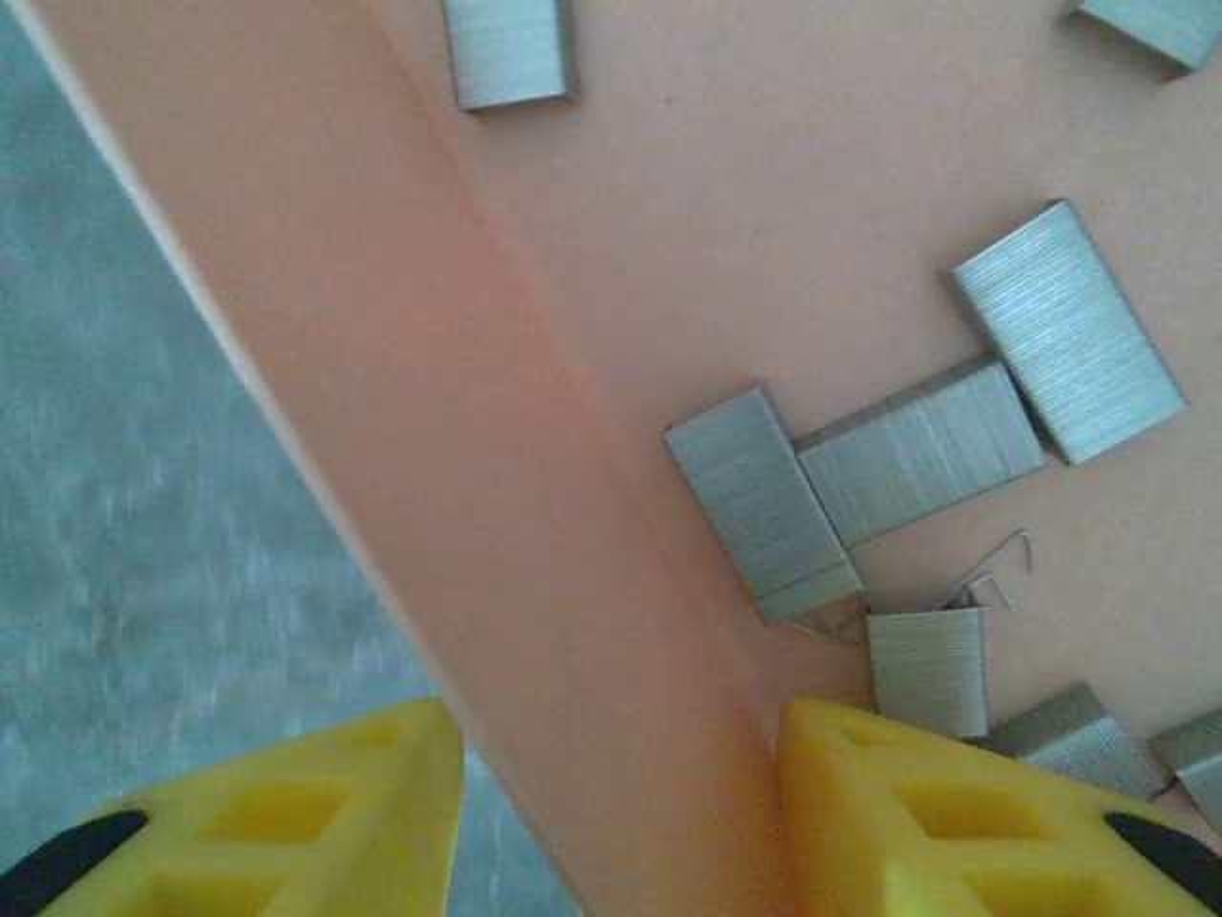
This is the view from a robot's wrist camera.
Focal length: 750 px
Operator: Estimate how far from the lens the staples is. Tell me briefly.
Robot: That's 8.1cm.
Operator: How wide should I open the fingers to get around the staples? Tell me briefly.
Robot: 1.4cm or so.
Operator: Give me a length estimate for the staples. Tell me briefly.
Robot: Maybe 2.4cm.
Operator: Estimate, in the real 3D scene, the distance from the staples near column 917, row 449 to the pink tray near column 764, row 172. Tell me briefly.
Robot: I get 3.4cm.
Operator: distance from camera to the pink tray? Tell me briefly.
Robot: Maybe 8.1cm.
